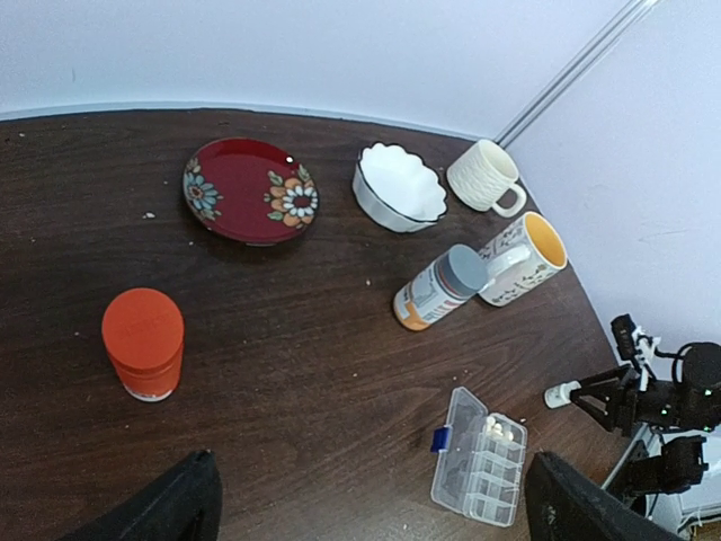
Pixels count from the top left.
Question: If the image were mistakenly rotated a full 360 degrees, which side of centre would the cream mug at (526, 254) land on, right or left?
Answer: Right

Question: Suppose the frame gets spun around a half turn. Would the cream mug then be to the right or left of the orange cap at (143, 329)?
Answer: Left

Question: If this photo were mirrored horizontally, on which side of the orange cap at (143, 329) would the gripper appear, left or right?
Answer: Left

Question: A laser rangefinder at the camera fires one pulse that strikes both the orange cap at (143, 329) and the cream mug. Does the reflection off the orange cap at (143, 329) come back earlier?
Answer: Yes

Question: Of the statements the cream mug is nearer or the orange cap at (143, 329) is nearer, regarding closeness to the lens, which one is an error?
Answer: The cream mug is nearer

